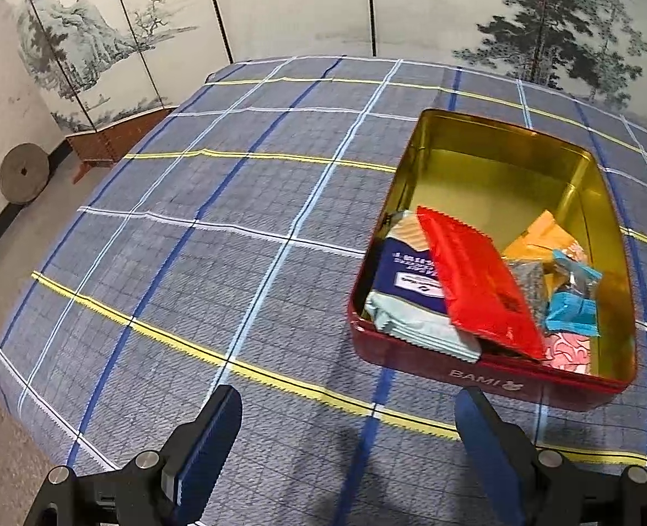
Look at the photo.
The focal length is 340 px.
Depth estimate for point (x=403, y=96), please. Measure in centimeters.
The camera is 41.4 centimeters from point (x=403, y=96).

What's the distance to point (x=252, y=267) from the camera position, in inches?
Close to 10.3 inches.

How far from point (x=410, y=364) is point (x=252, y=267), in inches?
Around 5.6 inches.

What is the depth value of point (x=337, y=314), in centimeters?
Looks like 22.5 centimeters.

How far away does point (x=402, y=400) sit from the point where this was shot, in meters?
Estimated at 0.185 meters.

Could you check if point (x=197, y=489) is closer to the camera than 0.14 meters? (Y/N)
Y

